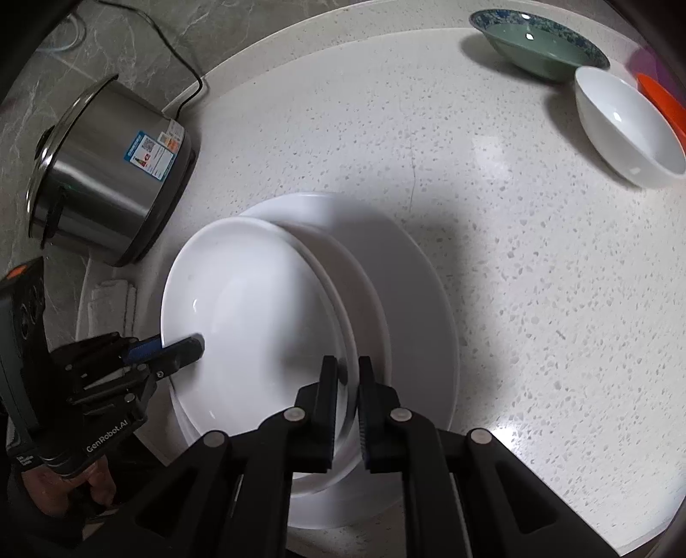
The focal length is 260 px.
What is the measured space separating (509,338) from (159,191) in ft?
1.150

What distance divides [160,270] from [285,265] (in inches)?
8.57

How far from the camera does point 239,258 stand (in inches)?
5.82

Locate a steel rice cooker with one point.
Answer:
(111,171)

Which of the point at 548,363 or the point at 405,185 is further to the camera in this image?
the point at 405,185

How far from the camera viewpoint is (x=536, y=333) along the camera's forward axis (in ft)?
0.386

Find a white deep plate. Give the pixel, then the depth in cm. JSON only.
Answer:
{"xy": [258, 316], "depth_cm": 15.9}

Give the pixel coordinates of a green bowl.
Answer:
[540, 47]

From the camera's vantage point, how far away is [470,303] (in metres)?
0.135

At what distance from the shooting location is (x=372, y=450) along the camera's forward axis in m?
0.067

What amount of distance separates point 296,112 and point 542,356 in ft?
0.998

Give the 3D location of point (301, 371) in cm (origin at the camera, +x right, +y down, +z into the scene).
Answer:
(-2.5, 4.4, 14.9)

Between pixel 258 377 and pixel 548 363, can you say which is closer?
pixel 548 363

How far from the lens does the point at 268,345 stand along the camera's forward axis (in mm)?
158

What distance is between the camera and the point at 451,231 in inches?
5.81

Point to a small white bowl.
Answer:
(630, 124)

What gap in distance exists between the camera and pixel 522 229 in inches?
5.13

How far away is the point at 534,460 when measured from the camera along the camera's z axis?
10.1 cm

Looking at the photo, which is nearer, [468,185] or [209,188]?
[468,185]

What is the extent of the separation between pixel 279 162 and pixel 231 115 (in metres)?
0.180

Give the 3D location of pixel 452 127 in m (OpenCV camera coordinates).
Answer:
(0.085, -0.131, 0.159)
